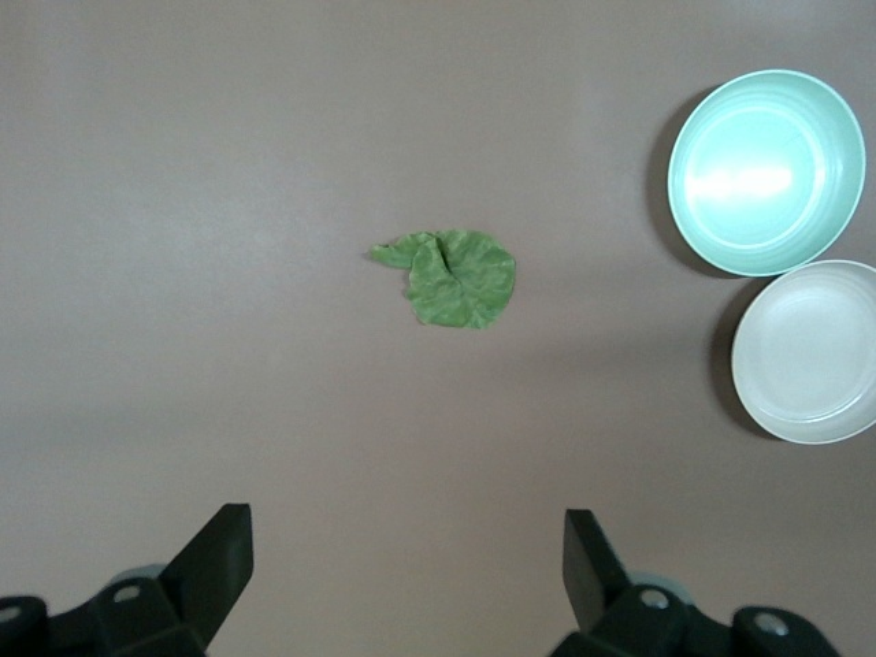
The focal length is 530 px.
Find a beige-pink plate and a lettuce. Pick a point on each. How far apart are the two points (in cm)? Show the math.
Beige-pink plate: at (810, 351), depth ≈ 56.6 cm
Lettuce: at (452, 278), depth ≈ 54.5 cm
Difference in the image plane ≈ 39.4 cm
Depth difference = 56.6 − 54.5 = 2.1 cm
Straight-line distance = √(difference in the image plane² + depth difference²) = √(39.4² + 2.1²) = 39.5 cm
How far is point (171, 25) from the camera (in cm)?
50.9
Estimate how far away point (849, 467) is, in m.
0.60
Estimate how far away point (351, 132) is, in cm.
52.9
